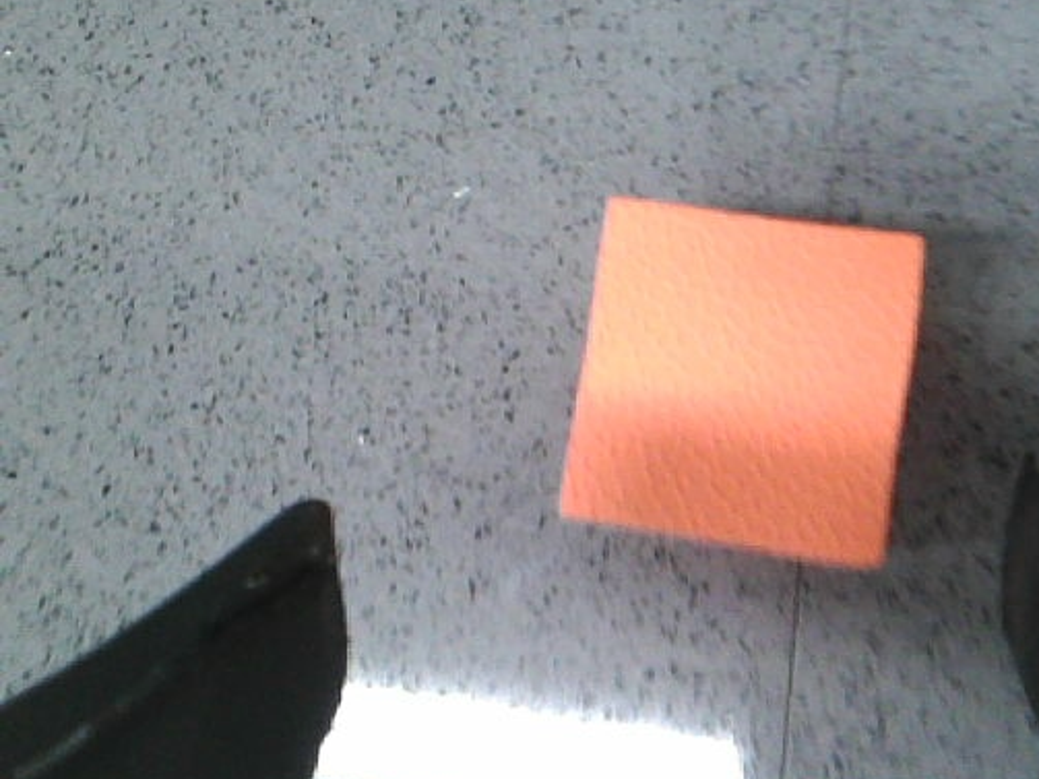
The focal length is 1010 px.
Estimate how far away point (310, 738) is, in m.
0.104
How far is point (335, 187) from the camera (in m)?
0.270
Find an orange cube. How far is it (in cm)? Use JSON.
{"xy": [750, 354], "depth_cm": 18.7}
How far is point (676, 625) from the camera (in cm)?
23.6
